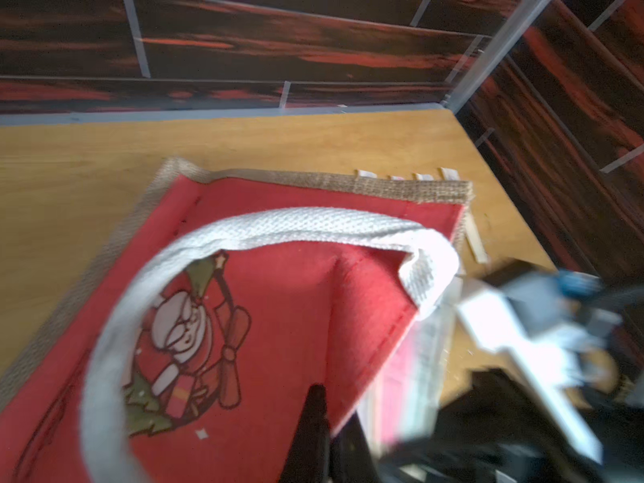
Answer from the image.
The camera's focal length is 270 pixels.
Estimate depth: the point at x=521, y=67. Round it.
approx. 61 centimetres
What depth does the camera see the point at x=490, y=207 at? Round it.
approx. 60 centimetres
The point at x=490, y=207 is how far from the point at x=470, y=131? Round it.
approx. 25 centimetres
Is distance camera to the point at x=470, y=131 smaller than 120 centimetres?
yes
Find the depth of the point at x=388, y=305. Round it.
approx. 9 centimetres
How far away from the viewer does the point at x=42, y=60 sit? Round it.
approx. 33 centimetres
